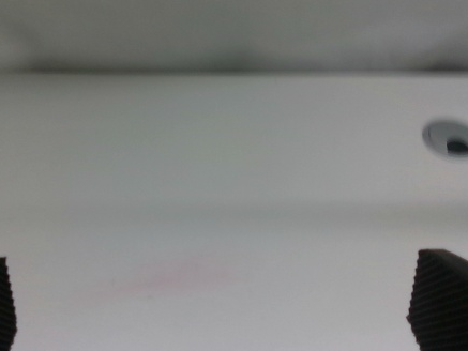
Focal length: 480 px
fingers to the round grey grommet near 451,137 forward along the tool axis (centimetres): 34.6
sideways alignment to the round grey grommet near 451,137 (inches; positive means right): 9.2
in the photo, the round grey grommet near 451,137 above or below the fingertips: above
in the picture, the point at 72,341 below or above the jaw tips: below
